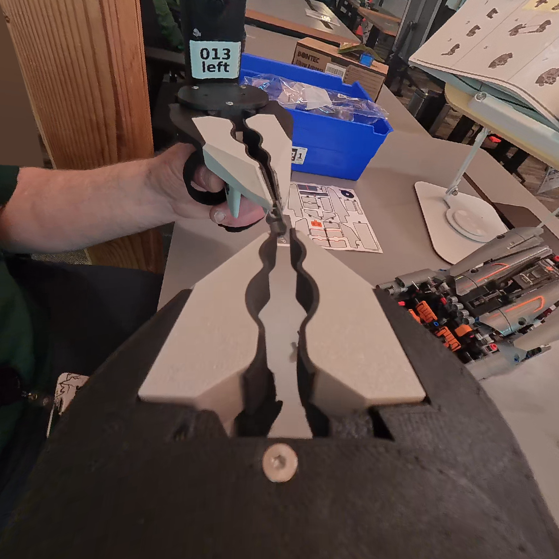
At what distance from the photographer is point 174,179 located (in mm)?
262

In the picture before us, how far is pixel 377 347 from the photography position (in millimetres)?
76

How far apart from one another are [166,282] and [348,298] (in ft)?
0.84

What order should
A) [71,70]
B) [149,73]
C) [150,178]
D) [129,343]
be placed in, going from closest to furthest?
[129,343], [150,178], [71,70], [149,73]

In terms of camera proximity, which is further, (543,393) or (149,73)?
(149,73)

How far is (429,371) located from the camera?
7.1 centimetres

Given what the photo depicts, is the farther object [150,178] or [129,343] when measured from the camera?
[150,178]

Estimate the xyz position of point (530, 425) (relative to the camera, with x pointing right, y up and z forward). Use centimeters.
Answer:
(25.0, -14.4, 30.0)

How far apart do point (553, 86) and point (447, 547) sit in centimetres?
50.7

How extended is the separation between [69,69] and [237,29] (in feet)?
1.56

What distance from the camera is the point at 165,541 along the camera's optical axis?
0.144ft

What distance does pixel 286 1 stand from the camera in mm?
1810

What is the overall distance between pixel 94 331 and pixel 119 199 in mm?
201

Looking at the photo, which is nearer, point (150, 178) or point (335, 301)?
point (335, 301)

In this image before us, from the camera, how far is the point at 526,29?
0.37 meters

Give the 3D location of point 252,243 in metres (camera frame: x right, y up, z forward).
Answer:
(-0.011, 0.015, 0.118)

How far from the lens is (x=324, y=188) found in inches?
18.94

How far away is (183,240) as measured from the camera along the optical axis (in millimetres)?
345

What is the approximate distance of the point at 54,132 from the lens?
22.54 inches

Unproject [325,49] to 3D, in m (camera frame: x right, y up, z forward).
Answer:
(0.137, 0.693, 0.827)

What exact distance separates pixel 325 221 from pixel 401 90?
4514 mm

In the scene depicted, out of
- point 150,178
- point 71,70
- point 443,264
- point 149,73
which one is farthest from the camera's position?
point 149,73

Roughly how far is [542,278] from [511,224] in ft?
1.11
